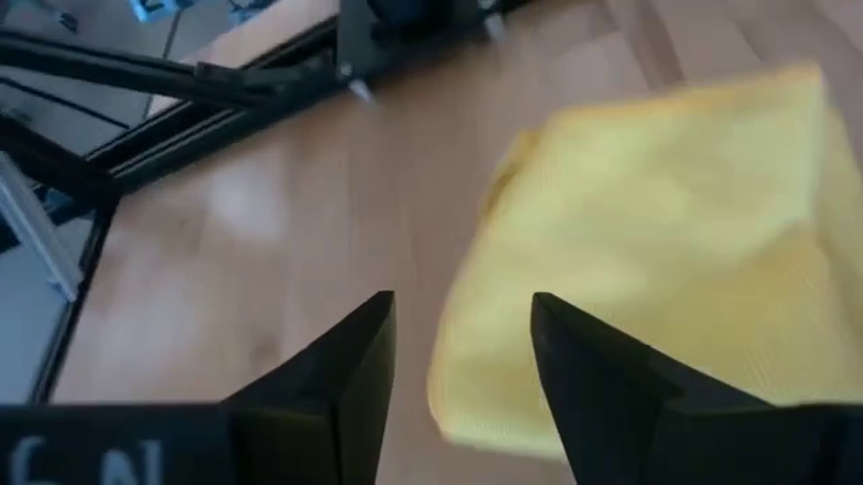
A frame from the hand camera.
Verify: TCP axis passes within 38 millimetres of the yellow cloth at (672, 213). Yes or no?
no
